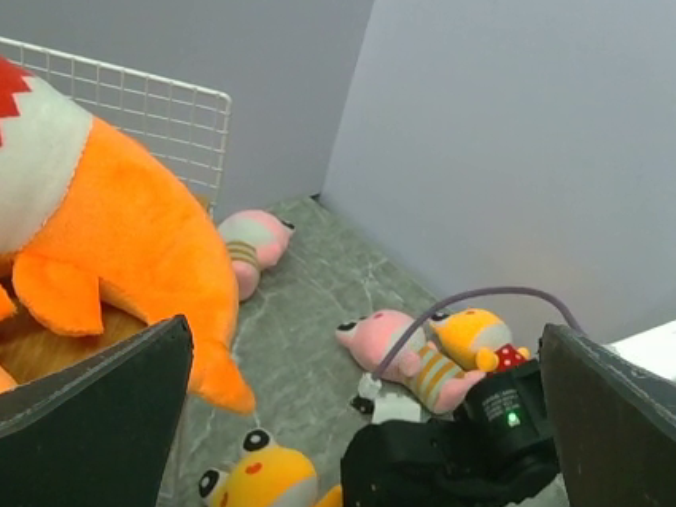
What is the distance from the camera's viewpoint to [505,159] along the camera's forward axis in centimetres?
93.7

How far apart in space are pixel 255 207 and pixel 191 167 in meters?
0.194

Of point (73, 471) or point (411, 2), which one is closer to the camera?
point (73, 471)

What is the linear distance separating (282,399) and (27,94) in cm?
60.8

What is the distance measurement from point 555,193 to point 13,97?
781 millimetres

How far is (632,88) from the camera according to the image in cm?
77.5

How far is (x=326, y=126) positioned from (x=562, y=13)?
46.3 centimetres

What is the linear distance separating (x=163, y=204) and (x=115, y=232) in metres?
0.023

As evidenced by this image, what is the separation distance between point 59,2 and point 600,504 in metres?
0.754

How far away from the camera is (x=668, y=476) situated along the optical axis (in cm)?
7.7

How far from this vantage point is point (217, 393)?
0.267 m

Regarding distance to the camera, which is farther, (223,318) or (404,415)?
(404,415)

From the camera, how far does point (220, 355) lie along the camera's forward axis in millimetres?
273

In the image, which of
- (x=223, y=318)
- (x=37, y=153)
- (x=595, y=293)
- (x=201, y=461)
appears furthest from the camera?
(x=595, y=293)

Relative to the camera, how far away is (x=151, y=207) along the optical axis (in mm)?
276

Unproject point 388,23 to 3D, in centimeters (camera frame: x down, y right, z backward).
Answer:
(-37.7, 8.4, -101.7)

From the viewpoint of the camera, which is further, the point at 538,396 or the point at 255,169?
the point at 255,169

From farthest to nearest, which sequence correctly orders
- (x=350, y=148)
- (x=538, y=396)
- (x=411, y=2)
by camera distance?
(x=350, y=148), (x=411, y=2), (x=538, y=396)

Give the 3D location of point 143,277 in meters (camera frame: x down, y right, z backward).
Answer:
(0.010, -0.083, -0.275)

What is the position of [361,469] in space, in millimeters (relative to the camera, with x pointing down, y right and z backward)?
(156, 18, -446)

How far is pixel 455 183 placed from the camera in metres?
1.014

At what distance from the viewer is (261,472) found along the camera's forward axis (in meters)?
0.597

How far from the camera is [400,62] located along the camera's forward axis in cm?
102.5
